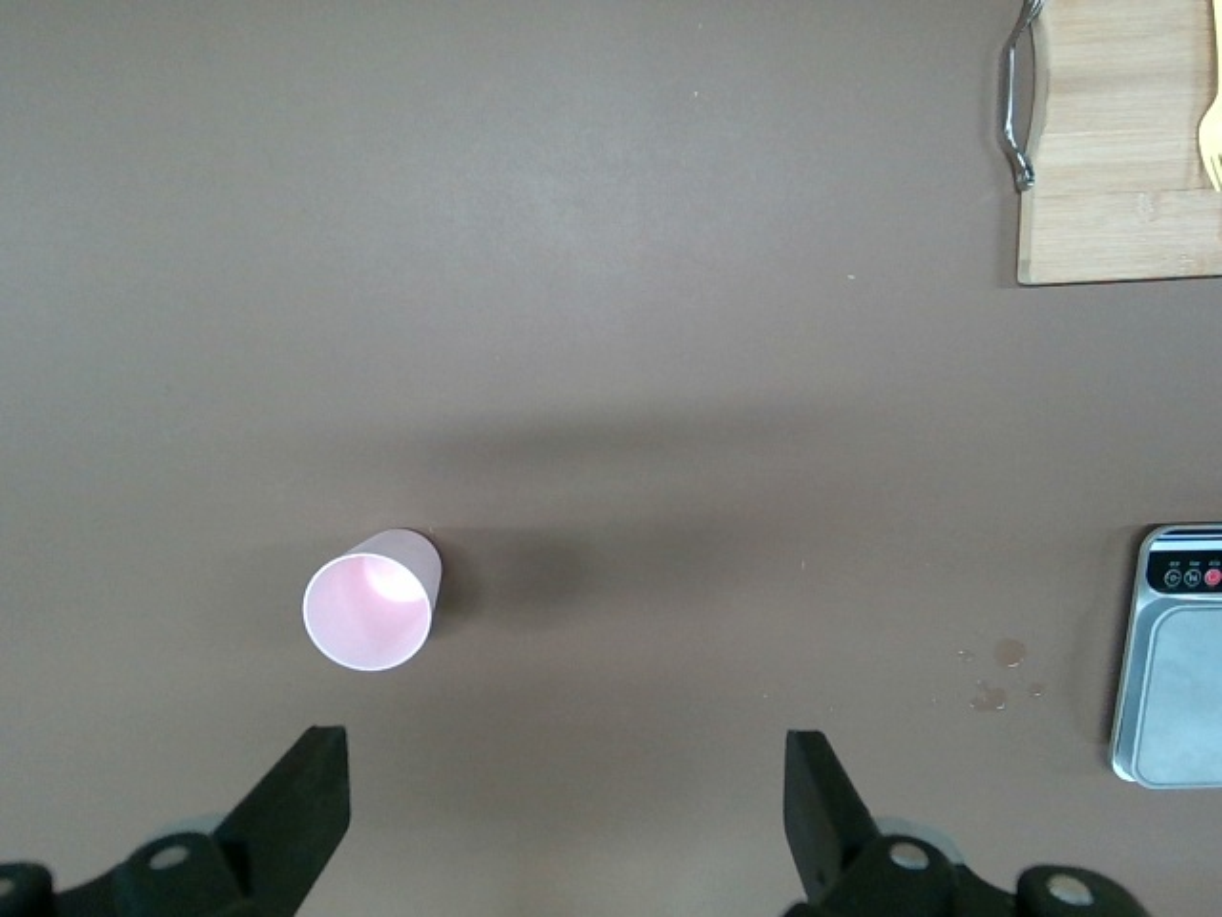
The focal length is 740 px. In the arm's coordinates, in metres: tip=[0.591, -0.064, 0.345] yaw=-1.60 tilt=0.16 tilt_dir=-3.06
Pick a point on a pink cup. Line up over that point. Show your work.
Pink cup: pixel (367, 606)
Spot straight below the gripper: (592, 431)
Offset right in the picture ≈ -0.153 m
Offset up in the picture ≈ -0.110 m
Picture right, in the arm's axes = (cos(yaw), sin(yaw)) = (cos(-1.60), sin(-1.60)) = (-0.029, -1.000)
Picture up, in the arm's axes = (-sin(yaw), cos(yaw)) = (1.000, -0.029)
Move = offset right × picture right + offset up × picture up = -0.153 × (-0.029, -1.000) + (-0.110) × (1.000, -0.029) = (-0.106, 0.156) m
New position = tip + move = (0.591, -0.064) + (-0.106, 0.156) = (0.485, 0.092) m
Length of the move = √((-0.106)² + 0.156²) = 0.189 m
Lined up already (within 0.02 m)? 0.189 ≥ 0.02, so no
